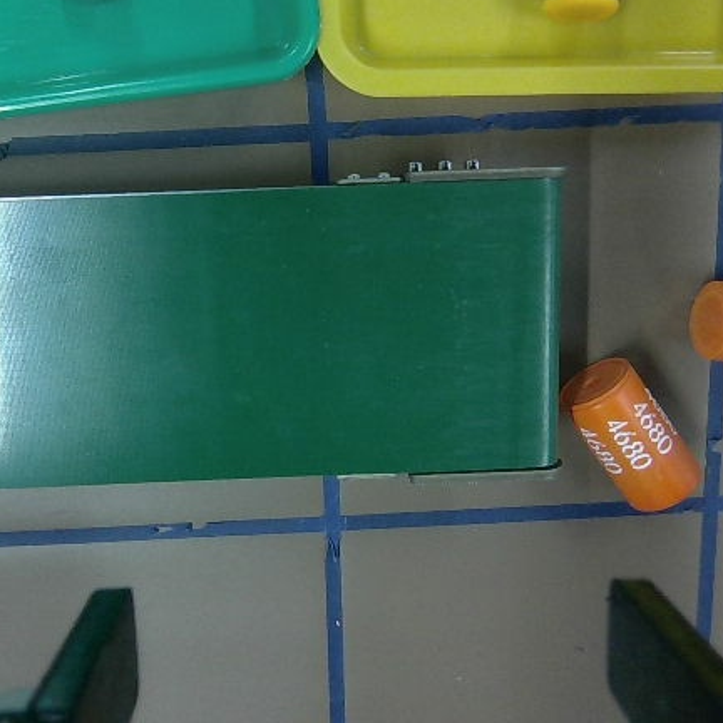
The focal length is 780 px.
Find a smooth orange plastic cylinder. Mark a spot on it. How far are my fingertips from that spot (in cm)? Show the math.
Where the fingertips would meet: pixel (366, 601), depth ≈ 16.0 cm
Smooth orange plastic cylinder: pixel (625, 425), depth ≈ 43.1 cm
Ahead = object depth - fingertip depth = 43.1 - 16.0 = 27.1 cm
Right of the fingertips ≈ 16.3 cm
Down from the fingertips ≈ 0.0 cm
Total distance = √(ahead² + right² + down²) = √(27.1² + 16.3² + 0.0²) = 31.6 cm
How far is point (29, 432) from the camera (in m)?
0.40
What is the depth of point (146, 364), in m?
0.39
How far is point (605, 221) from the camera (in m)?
0.45
